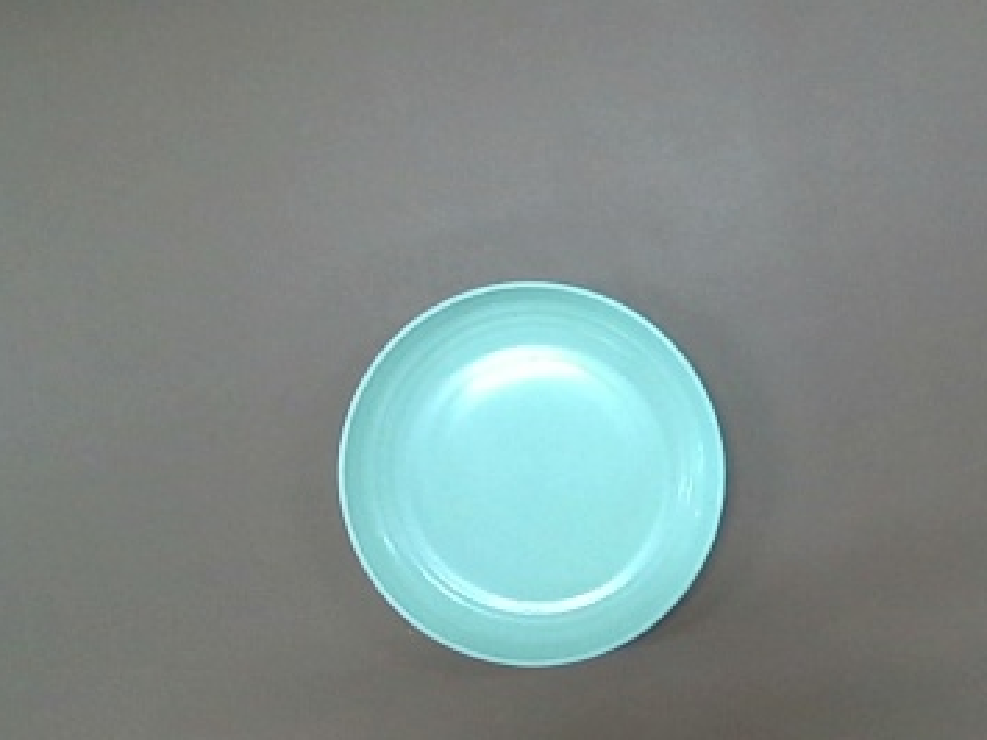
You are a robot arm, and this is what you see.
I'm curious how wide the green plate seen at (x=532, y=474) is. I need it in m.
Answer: 0.199 meters
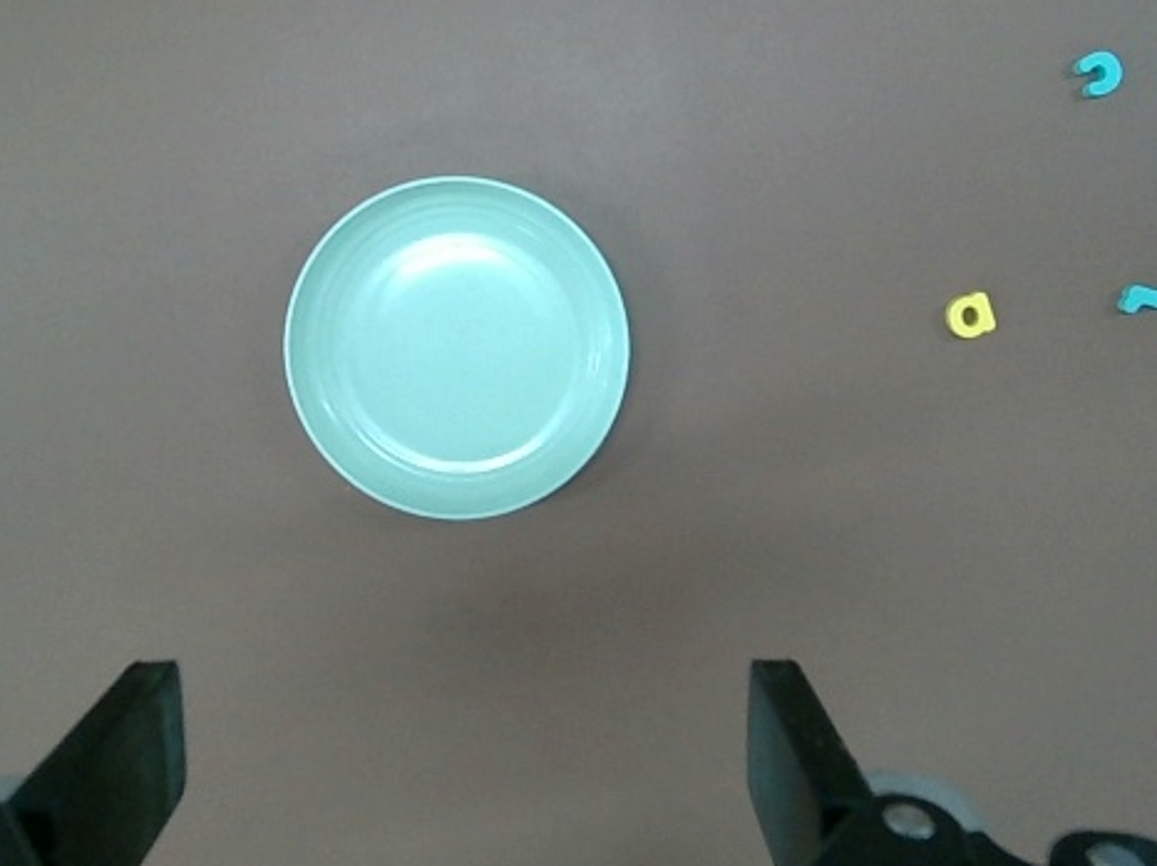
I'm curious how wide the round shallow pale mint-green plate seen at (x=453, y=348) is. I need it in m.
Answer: 0.199 meters
